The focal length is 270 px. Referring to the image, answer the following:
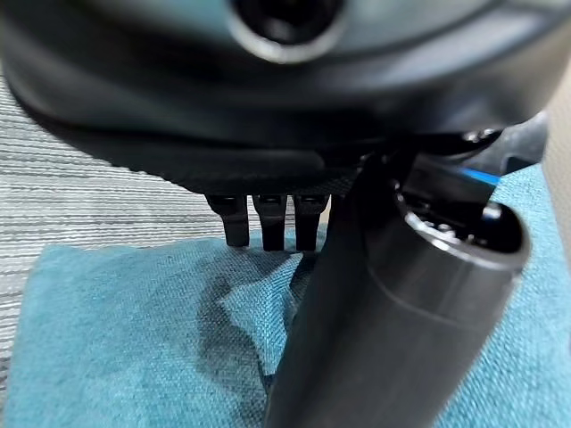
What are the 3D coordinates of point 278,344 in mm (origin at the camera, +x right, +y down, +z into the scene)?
(-7, 45, 101)

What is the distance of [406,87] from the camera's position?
5.0cm

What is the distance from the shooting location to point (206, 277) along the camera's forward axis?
123 millimetres

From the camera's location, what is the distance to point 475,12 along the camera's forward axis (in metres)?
0.04

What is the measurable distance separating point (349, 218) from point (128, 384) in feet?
0.34

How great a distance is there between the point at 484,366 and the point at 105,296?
0.507ft

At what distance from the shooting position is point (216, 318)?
0.11 metres

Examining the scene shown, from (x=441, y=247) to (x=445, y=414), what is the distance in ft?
0.19

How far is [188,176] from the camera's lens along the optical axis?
74 mm

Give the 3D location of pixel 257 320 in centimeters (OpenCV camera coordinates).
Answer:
(-1.6, 3.7, 10.5)

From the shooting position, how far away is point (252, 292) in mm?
111

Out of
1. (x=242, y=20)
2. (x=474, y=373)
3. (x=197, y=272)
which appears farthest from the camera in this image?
(x=197, y=272)

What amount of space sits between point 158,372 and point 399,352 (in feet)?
0.29

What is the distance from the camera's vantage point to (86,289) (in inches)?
5.12

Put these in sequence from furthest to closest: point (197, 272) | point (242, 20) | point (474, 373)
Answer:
point (197, 272) → point (474, 373) → point (242, 20)

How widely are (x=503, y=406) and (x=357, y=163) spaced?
0.08 meters

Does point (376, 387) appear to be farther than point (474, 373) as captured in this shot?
No

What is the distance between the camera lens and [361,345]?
62 millimetres

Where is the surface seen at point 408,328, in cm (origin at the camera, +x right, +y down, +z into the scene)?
(2.3, 2.2, 5.7)

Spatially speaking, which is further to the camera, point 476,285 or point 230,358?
point 230,358

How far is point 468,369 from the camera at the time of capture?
0.06 meters

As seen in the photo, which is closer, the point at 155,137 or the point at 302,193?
the point at 155,137

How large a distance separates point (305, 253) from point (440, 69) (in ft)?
0.32
